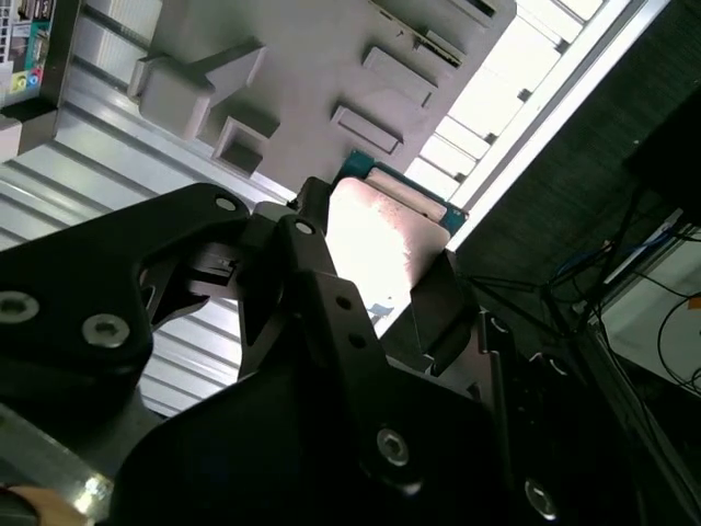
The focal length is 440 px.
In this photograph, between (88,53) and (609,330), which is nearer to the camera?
(88,53)

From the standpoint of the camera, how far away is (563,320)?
1151mm

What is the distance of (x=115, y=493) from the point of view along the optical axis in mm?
52

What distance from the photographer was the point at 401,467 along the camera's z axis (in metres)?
0.06

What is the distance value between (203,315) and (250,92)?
9.56 inches

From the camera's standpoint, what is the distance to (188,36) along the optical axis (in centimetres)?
31.8

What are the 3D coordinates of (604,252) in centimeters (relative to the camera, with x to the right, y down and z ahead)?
(70.8, -1.9, 119.5)

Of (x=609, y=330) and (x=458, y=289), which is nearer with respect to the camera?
(x=458, y=289)

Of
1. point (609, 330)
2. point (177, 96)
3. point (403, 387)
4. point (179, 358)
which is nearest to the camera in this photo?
point (403, 387)

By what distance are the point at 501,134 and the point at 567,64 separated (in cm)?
6.6

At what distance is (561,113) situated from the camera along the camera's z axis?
335 millimetres

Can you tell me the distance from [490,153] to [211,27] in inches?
9.25

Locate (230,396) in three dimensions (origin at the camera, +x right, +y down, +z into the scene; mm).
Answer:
(-19, 22, 69)

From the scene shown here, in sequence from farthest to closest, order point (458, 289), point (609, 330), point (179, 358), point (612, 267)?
point (609, 330)
point (612, 267)
point (179, 358)
point (458, 289)

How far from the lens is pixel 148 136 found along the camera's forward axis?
0.37 metres

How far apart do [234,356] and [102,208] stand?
210 millimetres

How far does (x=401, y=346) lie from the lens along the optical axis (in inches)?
61.02

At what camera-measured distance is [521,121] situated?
341mm

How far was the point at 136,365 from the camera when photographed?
0.210 feet

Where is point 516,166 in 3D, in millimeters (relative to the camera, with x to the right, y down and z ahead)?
(139, -78, 359)

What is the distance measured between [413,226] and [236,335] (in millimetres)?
378

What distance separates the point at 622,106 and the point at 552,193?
0.27 m

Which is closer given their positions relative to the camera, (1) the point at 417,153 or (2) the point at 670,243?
(1) the point at 417,153
